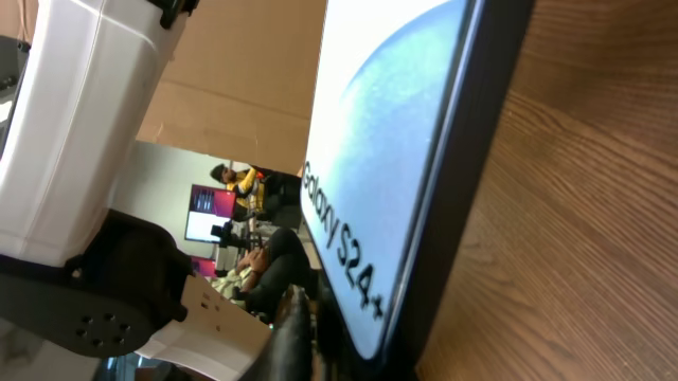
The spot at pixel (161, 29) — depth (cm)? 18 cm from the camera.
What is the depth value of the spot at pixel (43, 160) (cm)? Approximately 19 cm.
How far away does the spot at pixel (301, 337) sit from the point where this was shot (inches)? Maybe 3 in.
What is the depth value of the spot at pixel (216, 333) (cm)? 29 cm, roughly.
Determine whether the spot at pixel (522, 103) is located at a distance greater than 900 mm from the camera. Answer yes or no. No
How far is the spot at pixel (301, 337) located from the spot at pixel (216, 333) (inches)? About 10 in apart.
